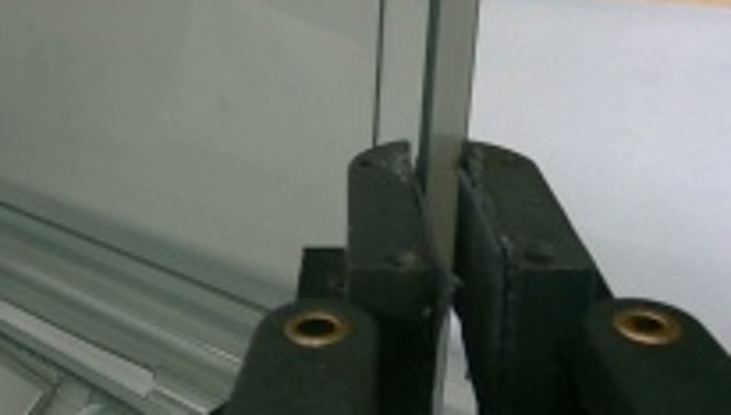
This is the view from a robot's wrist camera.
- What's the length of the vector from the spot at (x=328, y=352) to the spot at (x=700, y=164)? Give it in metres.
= 0.128
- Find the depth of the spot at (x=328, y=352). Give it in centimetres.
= 6.9
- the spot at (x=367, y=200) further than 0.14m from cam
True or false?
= false
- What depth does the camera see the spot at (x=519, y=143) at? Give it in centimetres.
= 18.7
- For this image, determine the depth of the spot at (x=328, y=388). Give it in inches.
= 2.5
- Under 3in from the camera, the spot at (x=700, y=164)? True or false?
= false
